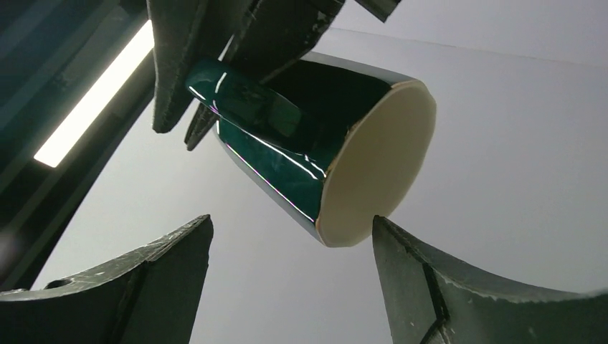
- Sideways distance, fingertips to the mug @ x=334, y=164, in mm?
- right 17 mm
